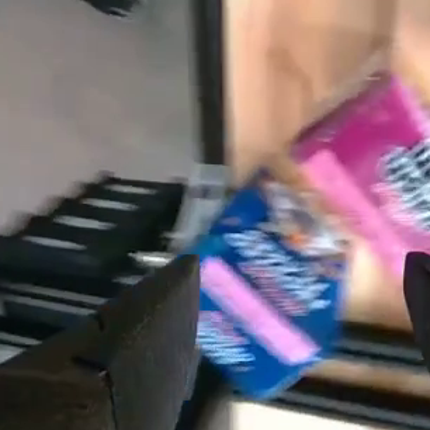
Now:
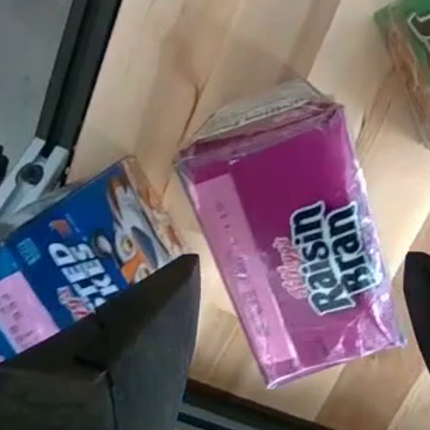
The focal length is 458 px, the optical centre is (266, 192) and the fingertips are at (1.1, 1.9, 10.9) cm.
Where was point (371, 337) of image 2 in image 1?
out of view
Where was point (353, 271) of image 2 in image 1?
out of view
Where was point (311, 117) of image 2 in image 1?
[374, 87]
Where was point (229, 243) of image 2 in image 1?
[342, 199]
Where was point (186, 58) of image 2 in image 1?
[289, 61]
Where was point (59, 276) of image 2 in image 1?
[236, 255]
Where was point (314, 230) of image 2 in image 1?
[404, 169]
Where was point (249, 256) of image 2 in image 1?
[359, 204]
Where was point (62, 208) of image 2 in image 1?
[228, 209]
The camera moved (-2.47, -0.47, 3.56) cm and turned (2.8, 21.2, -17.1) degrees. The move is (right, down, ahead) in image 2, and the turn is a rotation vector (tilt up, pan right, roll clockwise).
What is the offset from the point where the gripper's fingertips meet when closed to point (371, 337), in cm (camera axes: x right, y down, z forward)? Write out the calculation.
Match in image 1: out of view, so can't triangulate
Estimated depth ~ 12.8 cm
Right of the camera = (x - centre x) * depth / focal length = (371 - 266) * 12.8 / 458 = 2.9 cm
Down from the camera = (y - centre y) * depth / focal length = (337 - 192) * 12.8 / 458 = 4.1 cm
Offset = (right, down, depth) - fingertips = (2.9, 4.1, 12.8) - (1.1, 1.9, 10.9) = (1.8, 2.2, 1.9) cm
If I closed now, would that point be between the fingertips? no
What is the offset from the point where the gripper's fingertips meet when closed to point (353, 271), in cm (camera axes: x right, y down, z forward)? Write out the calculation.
Match in image 1: out of view, so can't triangulate
Estimated depth ~ 12.2 cm
Right of the camera = (x - centre x) * depth / focal length = (353 - 266) * 12.2 / 458 = 2.3 cm
Down from the camera = (y - centre y) * depth / focal length = (271 - 192) * 12.2 / 458 = 2.1 cm
Offset = (right, down, depth) - fingertips = (2.3, 2.1, 12.2) - (1.1, 1.9, 10.9) = (1.2, 0.2, 1.3) cm
If I closed now, would that point be between the fingertips? maybe
